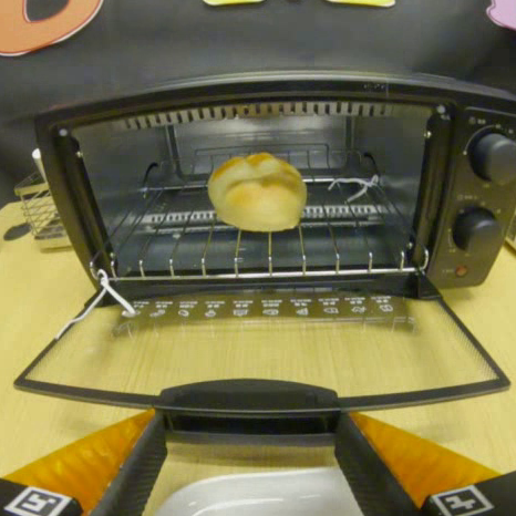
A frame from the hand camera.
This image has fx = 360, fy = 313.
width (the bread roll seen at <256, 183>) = 6 cm
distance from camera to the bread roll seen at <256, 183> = 22 cm
